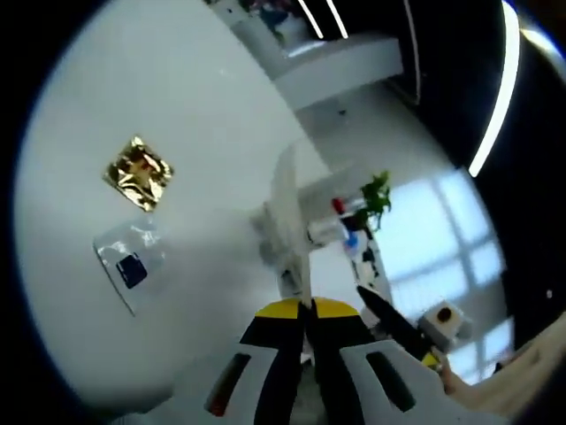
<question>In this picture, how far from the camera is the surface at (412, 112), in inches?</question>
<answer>approx. 94.3 inches</answer>
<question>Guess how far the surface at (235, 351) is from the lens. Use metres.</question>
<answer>approx. 0.057 metres</answer>
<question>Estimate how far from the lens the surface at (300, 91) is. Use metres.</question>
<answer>approx. 2.277 metres</answer>
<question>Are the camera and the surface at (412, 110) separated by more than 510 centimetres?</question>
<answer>nope</answer>
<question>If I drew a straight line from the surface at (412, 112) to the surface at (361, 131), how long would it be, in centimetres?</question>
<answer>approx. 106.7 centimetres</answer>
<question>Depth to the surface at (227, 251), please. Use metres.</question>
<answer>approx. 0.212 metres</answer>
